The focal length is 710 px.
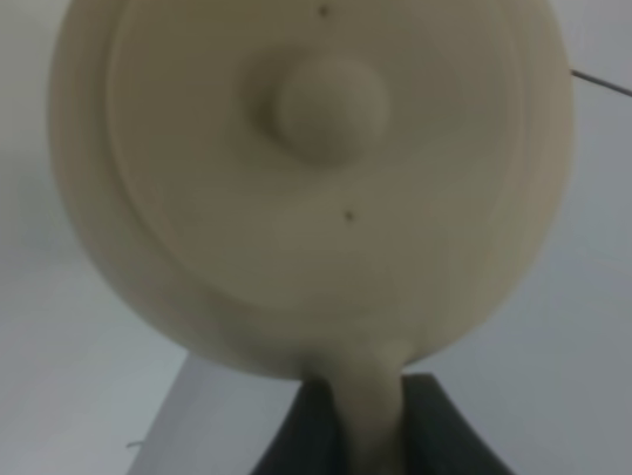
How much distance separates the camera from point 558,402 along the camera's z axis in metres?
0.30

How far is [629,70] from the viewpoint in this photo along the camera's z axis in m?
0.29

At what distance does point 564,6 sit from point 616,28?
0.02 m

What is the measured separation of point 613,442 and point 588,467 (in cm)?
1.5

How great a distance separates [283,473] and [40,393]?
0.689 feet

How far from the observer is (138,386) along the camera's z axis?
32.4 cm

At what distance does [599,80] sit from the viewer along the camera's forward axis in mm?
286

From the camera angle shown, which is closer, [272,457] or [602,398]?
[272,457]

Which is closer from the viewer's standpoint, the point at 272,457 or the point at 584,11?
the point at 272,457

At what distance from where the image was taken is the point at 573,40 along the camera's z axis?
287 millimetres

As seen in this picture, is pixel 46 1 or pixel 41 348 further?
pixel 41 348

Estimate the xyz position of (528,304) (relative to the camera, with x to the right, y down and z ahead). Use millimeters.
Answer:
(90, 28, 301)

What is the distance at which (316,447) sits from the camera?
3.65 inches

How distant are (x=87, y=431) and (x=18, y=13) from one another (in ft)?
0.60

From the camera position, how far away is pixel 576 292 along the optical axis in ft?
0.98

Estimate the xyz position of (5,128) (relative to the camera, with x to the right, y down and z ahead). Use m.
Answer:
(-0.087, -0.031, 0.204)

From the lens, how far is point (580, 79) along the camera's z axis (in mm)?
289

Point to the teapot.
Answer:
[314,158]
